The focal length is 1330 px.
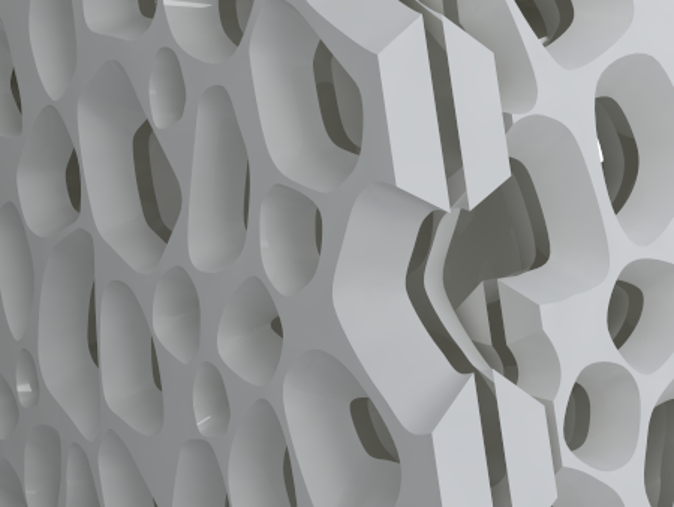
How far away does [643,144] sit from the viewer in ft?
4.13

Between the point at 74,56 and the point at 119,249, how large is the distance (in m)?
0.28

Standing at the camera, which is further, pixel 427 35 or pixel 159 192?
pixel 159 192

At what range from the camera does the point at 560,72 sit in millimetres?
1149

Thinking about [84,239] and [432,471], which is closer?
[432,471]

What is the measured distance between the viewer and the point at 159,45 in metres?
1.35

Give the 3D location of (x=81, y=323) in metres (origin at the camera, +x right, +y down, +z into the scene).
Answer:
(-0.32, 0.09, 1.70)

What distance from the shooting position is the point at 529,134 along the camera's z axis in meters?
1.15

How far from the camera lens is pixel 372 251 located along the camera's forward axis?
1.12 m

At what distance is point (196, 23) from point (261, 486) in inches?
18.2

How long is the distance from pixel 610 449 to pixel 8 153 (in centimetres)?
91

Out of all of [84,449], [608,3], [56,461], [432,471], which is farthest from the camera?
[56,461]

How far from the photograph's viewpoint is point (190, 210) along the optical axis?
1335mm

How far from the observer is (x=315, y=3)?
112cm

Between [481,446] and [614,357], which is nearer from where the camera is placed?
[481,446]

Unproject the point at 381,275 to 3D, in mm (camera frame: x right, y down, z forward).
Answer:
(38, 18, 1129)

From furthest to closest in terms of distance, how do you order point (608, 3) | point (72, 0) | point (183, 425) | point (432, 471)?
1. point (72, 0)
2. point (183, 425)
3. point (608, 3)
4. point (432, 471)

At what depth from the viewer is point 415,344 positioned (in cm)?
111

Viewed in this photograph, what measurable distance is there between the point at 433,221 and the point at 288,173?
0.14 meters

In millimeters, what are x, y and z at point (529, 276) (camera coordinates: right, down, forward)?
(170, 21, 1163)

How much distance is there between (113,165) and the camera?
5.05 ft

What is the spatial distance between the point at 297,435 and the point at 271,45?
1.16ft

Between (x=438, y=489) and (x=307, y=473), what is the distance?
199 millimetres
